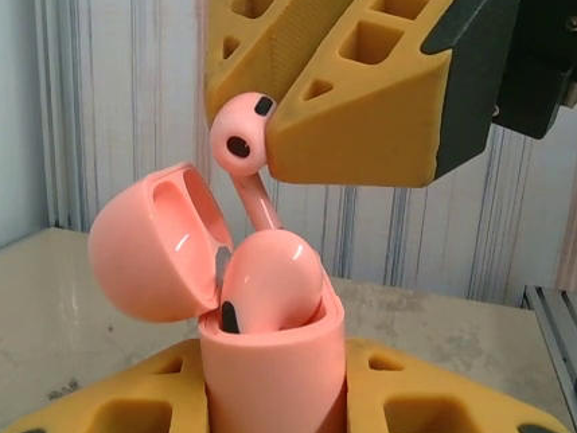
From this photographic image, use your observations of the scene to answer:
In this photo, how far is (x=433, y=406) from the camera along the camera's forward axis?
0.236ft

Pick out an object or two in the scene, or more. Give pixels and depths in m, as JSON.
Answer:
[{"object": "pink charging case", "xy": [271, 406], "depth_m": 0.072}]

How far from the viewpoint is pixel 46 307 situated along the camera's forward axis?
59.9 cm

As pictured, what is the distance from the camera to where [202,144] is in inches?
31.05

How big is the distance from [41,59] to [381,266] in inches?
24.20

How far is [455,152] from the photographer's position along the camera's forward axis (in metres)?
0.124

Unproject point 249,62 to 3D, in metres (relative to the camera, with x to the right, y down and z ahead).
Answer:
(-0.009, -0.034, 0.113)

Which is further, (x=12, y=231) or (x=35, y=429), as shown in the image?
(x=12, y=231)

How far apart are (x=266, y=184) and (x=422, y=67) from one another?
2.247 ft

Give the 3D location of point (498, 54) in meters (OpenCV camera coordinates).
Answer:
(0.048, -0.037, 0.117)

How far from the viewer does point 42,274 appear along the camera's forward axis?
67.3 centimetres

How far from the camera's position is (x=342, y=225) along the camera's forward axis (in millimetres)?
769

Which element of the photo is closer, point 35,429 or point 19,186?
point 35,429

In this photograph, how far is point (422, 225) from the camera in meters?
0.738

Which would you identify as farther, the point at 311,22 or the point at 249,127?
the point at 311,22

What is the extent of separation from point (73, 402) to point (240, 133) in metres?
0.055

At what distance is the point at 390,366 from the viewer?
0.276 feet

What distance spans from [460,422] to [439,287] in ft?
2.359
